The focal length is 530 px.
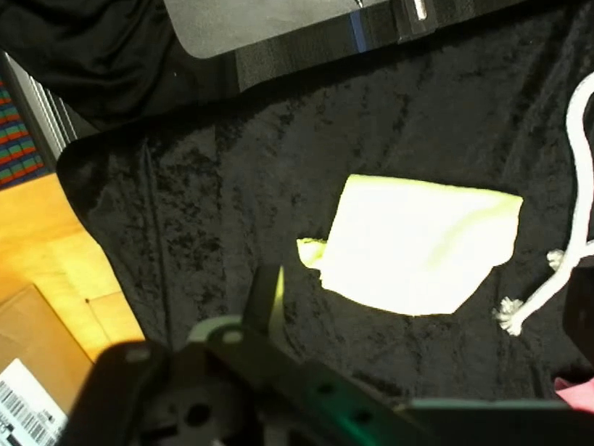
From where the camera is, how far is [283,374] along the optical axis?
0.096 metres

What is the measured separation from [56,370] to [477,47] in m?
0.537

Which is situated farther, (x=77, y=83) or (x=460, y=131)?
(x=77, y=83)

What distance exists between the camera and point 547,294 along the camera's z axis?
21.26 inches

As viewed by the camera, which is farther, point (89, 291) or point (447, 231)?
point (89, 291)

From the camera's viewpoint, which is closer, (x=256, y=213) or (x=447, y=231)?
(x=447, y=231)

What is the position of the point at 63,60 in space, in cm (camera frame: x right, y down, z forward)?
(-54.8, -38.3, 127.8)

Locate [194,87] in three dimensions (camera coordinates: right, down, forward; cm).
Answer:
(-25.0, -33.3, 131.7)

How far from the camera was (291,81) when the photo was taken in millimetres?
520

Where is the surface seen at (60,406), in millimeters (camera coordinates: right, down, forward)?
(-243, 189, 569)

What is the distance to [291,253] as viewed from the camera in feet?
1.861

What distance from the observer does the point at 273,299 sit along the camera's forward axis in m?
0.135

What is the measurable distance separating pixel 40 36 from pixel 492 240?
1178mm

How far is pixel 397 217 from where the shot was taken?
0.503 metres

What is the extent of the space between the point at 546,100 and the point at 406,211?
0.536 ft

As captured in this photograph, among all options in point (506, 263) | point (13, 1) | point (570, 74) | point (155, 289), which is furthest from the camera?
point (13, 1)

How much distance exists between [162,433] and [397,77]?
17.04 inches

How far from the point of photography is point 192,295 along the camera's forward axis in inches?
23.60

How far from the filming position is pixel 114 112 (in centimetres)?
135.1

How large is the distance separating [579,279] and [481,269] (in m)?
0.377

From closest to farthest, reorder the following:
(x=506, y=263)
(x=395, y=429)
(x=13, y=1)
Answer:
1. (x=395, y=429)
2. (x=506, y=263)
3. (x=13, y=1)

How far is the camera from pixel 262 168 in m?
0.535

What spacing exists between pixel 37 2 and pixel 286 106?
99.9cm
